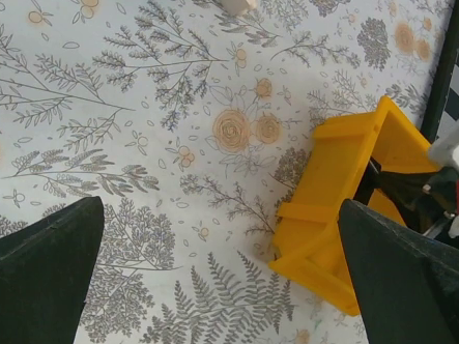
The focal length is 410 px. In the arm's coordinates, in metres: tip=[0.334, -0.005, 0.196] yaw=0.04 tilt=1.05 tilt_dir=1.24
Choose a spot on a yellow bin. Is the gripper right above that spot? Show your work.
Yellow bin: at (314, 269)
Spot straight below the gripper: (90, 196)
Offset right in the picture ≈ 0.183 m
Offset up in the picture ≈ -0.064 m
Picture right, in the arm's axes = (cos(yaw), sin(yaw)) = (cos(0.04), sin(0.04)) = (0.999, 0.040)
Picture up, in the arm's axes = (-sin(yaw), cos(yaw)) = (-0.040, 0.999)
Move = offset right × picture right + offset up × picture up = 0.183 × (0.999, 0.040) + (-0.064) × (-0.040, 0.999) = (0.185, -0.057) m
Target = tip + move = (0.334, -0.005) + (0.185, -0.057) = (0.519, -0.062) m
Distance to move = √(0.185² + (-0.057)²) = 0.194 m
Lined up (within 0.02 m)? 0.194 ≥ 0.02, so no
